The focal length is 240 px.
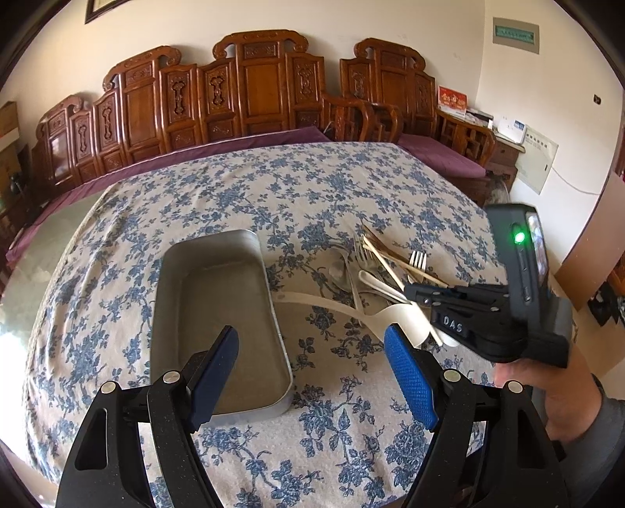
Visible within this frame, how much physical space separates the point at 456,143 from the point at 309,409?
5.226 ft

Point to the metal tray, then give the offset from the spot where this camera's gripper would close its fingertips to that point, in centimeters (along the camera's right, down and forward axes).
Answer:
(219,313), offset (-10.8, 2.0, 13.2)

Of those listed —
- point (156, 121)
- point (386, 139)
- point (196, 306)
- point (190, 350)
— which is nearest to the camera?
point (190, 350)

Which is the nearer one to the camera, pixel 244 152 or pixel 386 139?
pixel 244 152

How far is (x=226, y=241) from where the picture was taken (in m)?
0.289

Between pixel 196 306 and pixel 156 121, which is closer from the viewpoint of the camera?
pixel 196 306

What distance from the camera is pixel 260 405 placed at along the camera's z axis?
0.194m

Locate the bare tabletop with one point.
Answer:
(12, 344)

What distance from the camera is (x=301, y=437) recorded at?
0.570 feet

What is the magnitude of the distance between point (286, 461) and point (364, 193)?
0.458 m

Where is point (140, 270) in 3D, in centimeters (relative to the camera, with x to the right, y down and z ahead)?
(-26.6, 0.7, 30.3)

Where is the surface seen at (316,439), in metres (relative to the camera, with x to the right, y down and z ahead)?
(0.004, 0.153, 0.173)

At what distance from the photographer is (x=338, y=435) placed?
176 millimetres

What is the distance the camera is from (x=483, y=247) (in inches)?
14.29

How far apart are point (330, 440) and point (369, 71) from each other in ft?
5.345

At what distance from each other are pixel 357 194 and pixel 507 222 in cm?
36.9

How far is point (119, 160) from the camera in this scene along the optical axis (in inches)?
37.99

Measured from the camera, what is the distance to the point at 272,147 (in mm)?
651

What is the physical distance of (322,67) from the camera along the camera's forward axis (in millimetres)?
1009
